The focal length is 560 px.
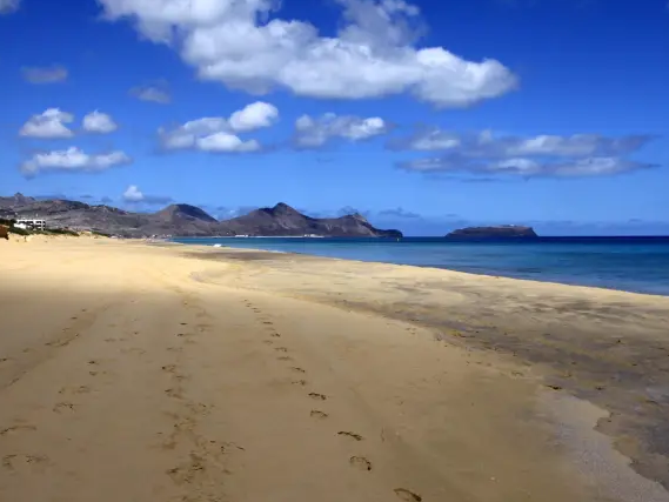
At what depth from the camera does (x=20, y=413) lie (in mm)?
5047

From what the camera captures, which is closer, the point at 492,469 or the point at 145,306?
the point at 492,469

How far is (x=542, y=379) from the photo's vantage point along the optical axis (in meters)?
7.60

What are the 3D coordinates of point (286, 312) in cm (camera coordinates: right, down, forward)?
(-102, 131, 1206)

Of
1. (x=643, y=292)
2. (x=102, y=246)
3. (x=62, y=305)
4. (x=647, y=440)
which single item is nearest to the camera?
(x=647, y=440)

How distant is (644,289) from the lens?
76.2 feet

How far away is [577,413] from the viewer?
6.21m

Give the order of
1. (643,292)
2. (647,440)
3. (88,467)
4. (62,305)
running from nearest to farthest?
(88,467) < (647,440) < (62,305) < (643,292)

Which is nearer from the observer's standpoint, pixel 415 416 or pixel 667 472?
pixel 667 472

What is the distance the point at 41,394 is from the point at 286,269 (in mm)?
23360

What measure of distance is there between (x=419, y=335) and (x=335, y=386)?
3.87 meters

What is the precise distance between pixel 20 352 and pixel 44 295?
5900 millimetres

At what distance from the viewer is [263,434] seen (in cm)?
500

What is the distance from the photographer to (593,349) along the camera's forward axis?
377 inches

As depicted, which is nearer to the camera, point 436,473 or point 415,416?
point 436,473

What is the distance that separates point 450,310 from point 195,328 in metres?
6.88

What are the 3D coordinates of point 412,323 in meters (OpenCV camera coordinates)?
(1.62, 1.52, 11.69)

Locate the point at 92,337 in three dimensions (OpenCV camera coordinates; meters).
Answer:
(-3.56, 1.28, 8.37)

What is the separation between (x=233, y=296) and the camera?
1451cm

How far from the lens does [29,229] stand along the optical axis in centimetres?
7789

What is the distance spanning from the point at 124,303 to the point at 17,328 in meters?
3.43

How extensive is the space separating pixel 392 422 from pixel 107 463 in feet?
8.65

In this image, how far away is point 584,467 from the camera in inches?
189
